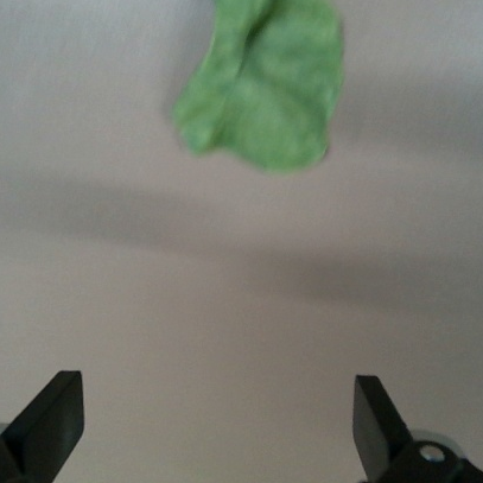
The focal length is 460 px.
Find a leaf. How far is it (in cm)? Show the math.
Position in the image: (266, 69)
Edges: (208, 49), (342, 55)
Size in the image = √((342 - 208)² + (55 - 49)²) = 134 px
True size ≈ 6.5 cm
Distance from the camera = focal length × true size / size in the image = 460 × 6.5 / 134 = 22.3 cm
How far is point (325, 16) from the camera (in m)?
0.21
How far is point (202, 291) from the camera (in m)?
0.29
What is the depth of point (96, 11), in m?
0.24
